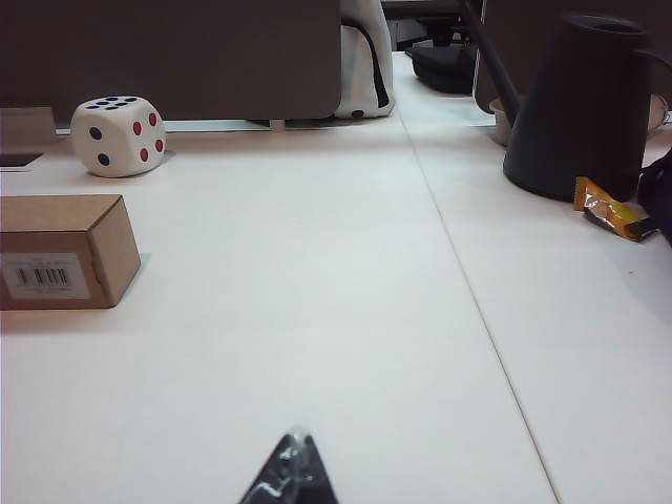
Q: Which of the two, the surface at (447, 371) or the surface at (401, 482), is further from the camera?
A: surface at (447, 371)
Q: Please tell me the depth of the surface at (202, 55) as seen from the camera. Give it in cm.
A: 68.2
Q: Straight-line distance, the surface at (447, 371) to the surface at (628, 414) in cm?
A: 10.3
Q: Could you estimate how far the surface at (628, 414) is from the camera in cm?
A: 27.5
